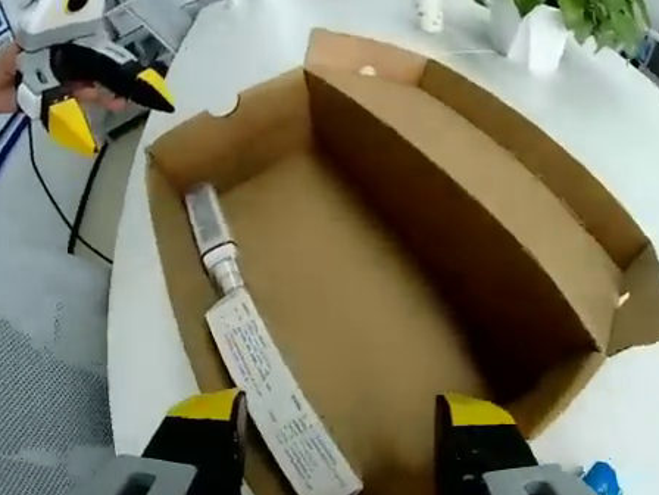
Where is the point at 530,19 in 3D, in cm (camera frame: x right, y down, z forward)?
(30.4, -35.2, 30.5)

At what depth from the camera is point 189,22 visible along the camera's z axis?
2.733ft

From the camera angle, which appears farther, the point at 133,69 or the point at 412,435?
the point at 133,69

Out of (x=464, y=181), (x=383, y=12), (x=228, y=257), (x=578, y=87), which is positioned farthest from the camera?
(x=383, y=12)

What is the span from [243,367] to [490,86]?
1.452 feet

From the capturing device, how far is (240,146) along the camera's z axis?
10.24 inches

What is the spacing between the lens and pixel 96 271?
254 millimetres

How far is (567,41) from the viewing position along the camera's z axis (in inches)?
18.58

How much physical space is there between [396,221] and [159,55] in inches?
100.27

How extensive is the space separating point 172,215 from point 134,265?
0.340ft

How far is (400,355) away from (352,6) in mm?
786

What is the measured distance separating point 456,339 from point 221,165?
0.240 metres

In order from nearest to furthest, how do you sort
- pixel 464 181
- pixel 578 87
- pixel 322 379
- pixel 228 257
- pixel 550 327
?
pixel 550 327
pixel 464 181
pixel 322 379
pixel 228 257
pixel 578 87

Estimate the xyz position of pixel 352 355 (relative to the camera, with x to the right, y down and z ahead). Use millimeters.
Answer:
(15, 71, 195)

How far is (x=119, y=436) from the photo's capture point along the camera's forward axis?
17.8cm

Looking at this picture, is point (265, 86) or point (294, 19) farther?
point (294, 19)

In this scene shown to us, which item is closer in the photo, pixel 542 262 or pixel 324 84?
pixel 542 262

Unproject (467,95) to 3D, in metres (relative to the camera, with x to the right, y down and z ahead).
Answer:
(0.140, -0.157, 0.270)

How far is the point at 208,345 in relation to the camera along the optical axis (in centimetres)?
14.6

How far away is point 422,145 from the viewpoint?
175 millimetres

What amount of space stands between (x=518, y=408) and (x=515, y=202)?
0.388ft

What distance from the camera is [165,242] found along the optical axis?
169 mm

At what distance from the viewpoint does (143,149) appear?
0.369 m
